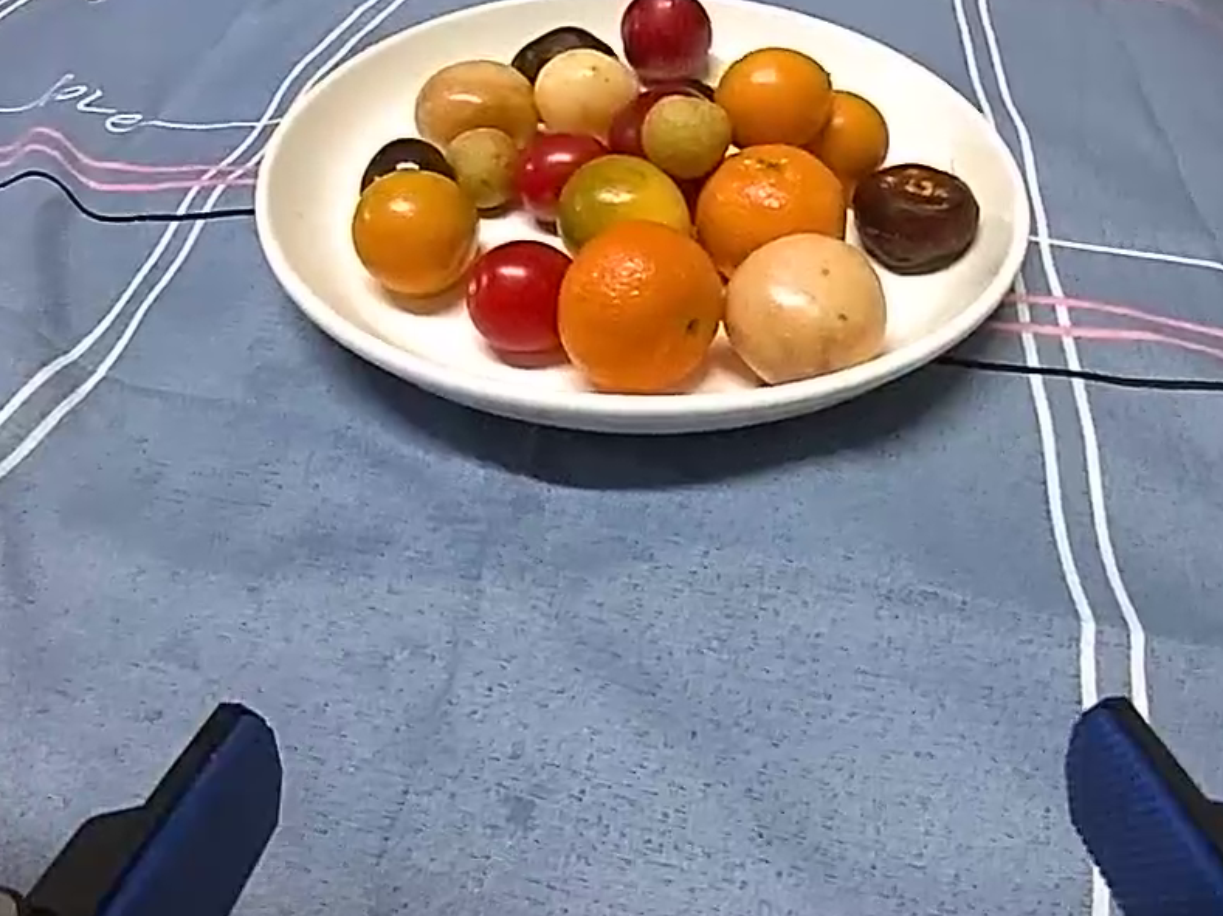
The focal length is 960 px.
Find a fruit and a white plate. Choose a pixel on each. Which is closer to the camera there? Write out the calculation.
Fruit: at (644, 298), depth ≈ 23.5 cm
White plate: at (351, 110), depth ≈ 33.0 cm
Depths: 23.5 < 33.0
Answer: fruit
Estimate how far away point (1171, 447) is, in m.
0.26
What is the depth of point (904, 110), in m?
0.35
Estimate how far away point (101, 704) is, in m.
0.19
